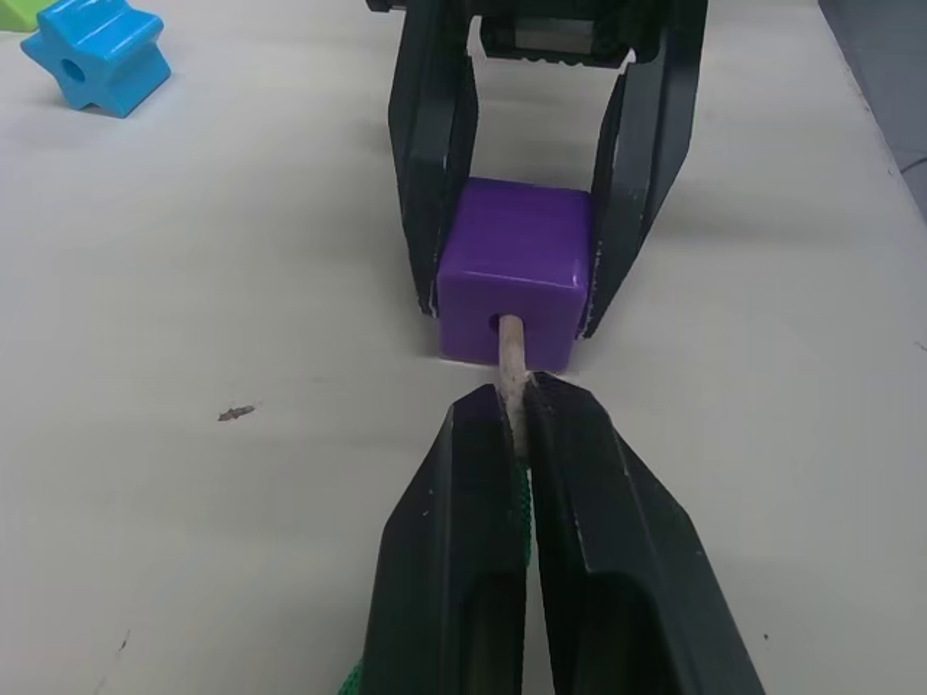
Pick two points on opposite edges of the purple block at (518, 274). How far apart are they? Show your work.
True size ≈ 2.9 cm
Opposite edges: (440, 266), (588, 283)
Size in pixels = sqrt((588 - 440)^2 + (283 - 266)^2) = 149 px
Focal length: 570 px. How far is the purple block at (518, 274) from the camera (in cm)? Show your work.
Distance = focal length * true size / size in pixels = 570 * 2.9 / 149 = 11.1 cm
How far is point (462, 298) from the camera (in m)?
0.11
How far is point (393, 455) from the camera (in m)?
0.12
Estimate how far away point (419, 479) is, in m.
0.07
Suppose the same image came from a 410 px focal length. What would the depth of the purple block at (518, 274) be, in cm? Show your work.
Distance = focal length * true size / size in pixels = 410 * 2.9 / 149 = 8.0 cm
